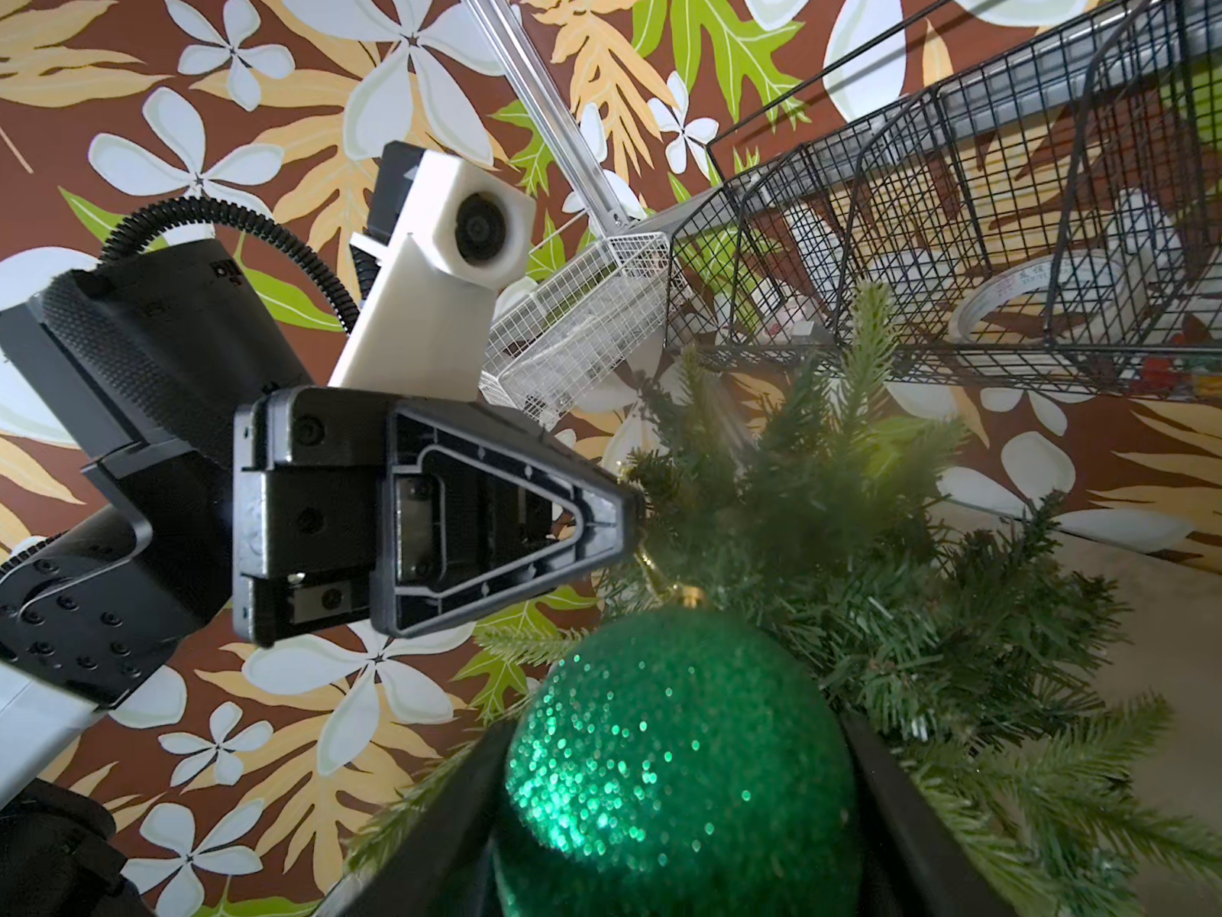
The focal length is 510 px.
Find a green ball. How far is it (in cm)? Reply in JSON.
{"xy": [680, 781], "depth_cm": 6.5}
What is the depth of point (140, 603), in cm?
19.2
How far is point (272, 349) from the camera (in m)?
0.19
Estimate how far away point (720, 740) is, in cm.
6.8
